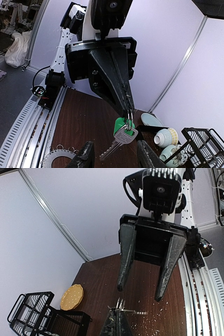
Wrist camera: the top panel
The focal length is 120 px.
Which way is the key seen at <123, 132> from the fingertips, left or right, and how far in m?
Right: 0.008 meters.
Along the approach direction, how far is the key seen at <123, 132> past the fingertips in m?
~0.019 meters.
